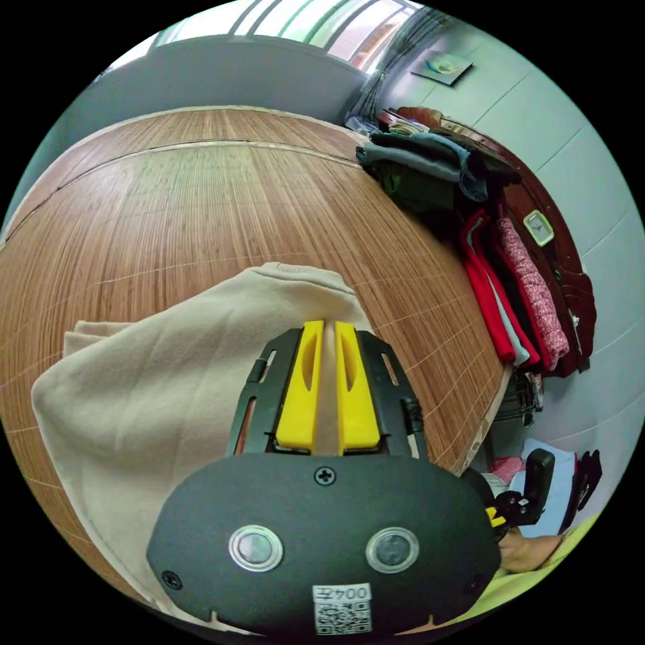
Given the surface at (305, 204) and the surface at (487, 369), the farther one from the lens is the surface at (487, 369).
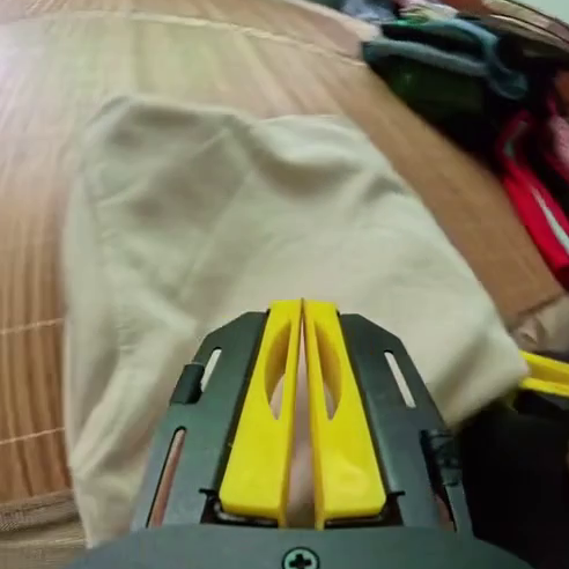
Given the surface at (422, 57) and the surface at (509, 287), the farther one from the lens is the surface at (422, 57).
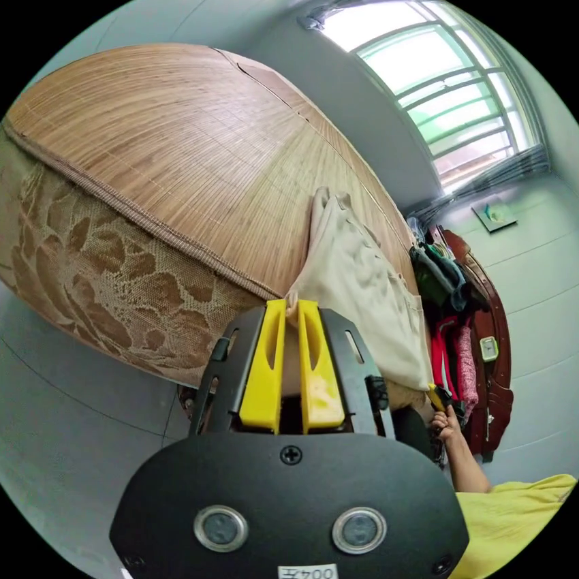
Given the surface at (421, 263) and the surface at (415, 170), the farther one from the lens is the surface at (415, 170).
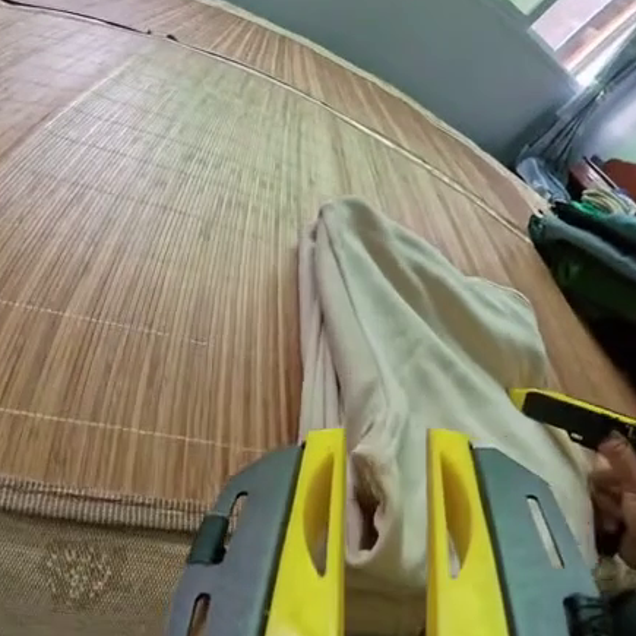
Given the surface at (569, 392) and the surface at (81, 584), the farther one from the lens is the surface at (569, 392).
